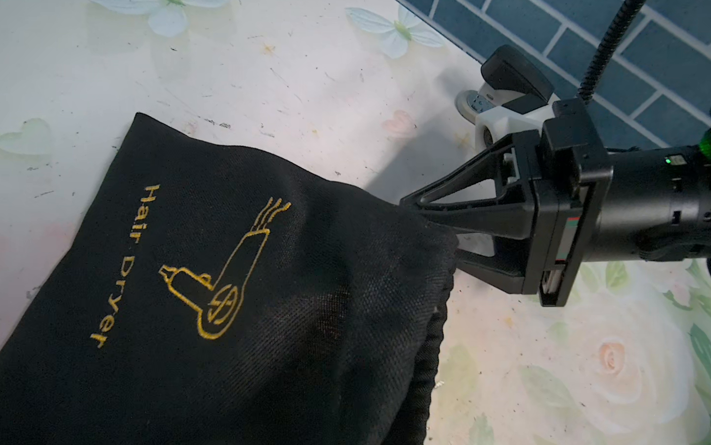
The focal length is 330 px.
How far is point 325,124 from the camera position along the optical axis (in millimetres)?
313

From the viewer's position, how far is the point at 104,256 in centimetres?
21.0

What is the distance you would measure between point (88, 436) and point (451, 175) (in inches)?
9.54

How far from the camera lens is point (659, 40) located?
358mm

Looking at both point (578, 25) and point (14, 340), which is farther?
point (578, 25)

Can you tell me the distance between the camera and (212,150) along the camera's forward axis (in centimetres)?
24.2

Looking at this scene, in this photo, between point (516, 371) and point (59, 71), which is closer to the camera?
point (516, 371)

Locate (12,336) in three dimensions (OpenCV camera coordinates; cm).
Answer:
(-19.8, 6.1, 18.5)

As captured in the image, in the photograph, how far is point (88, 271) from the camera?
0.673 feet

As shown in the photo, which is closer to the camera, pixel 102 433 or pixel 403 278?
pixel 403 278

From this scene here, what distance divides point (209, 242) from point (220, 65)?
0.629 feet

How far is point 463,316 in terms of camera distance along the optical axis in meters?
0.249

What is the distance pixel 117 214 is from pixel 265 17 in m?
0.243

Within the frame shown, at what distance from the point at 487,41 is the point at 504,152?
33.1 centimetres

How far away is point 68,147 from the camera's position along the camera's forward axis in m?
0.249

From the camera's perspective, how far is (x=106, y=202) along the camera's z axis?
0.756ft

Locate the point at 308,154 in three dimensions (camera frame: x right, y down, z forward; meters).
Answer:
(-0.040, -0.052, 0.293)

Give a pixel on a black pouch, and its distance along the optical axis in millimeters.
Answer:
[204, 335], 158 millimeters
